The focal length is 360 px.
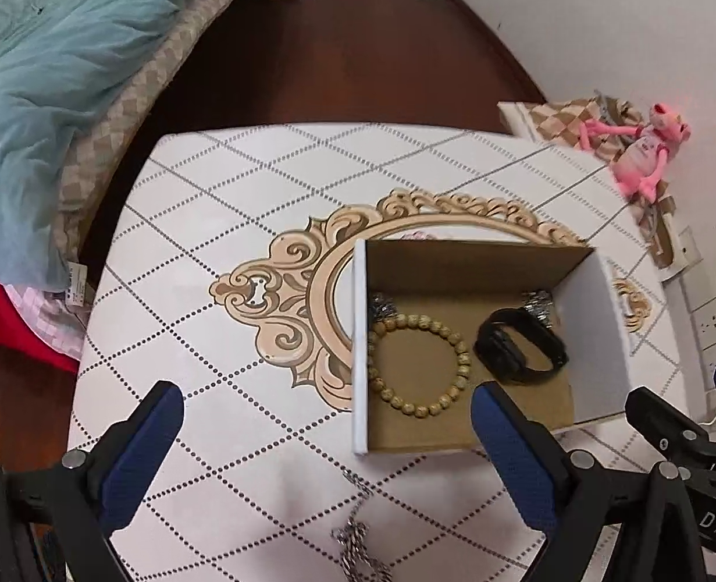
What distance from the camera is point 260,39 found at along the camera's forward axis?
4.207 feet

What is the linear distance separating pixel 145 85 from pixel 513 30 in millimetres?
1469

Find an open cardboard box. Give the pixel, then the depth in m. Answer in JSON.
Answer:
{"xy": [608, 345], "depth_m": 0.200}

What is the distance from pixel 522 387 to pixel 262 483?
19.5cm

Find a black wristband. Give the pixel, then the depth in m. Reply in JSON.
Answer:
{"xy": [520, 354], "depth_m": 0.219}

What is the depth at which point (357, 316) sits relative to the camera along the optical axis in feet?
0.60

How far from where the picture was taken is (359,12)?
146.5cm

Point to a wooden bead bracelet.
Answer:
(419, 365)

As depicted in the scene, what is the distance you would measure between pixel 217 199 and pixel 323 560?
11.99 inches

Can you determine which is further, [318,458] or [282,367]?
[282,367]

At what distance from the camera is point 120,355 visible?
0.23m

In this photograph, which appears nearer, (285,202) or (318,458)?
(318,458)

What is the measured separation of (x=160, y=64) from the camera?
459mm

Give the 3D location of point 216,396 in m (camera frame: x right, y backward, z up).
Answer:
(-0.097, -0.227, -0.074)

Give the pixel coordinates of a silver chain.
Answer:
[360, 560]

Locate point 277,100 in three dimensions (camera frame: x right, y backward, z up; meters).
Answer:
(-0.261, -1.056, 0.641)

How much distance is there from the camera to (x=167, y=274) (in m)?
0.26

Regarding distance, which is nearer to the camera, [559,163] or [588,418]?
[588,418]

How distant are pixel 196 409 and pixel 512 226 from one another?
0.30m

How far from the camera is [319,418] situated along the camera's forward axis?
227 millimetres

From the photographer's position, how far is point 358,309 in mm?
186

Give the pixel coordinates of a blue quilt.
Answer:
[3,118]
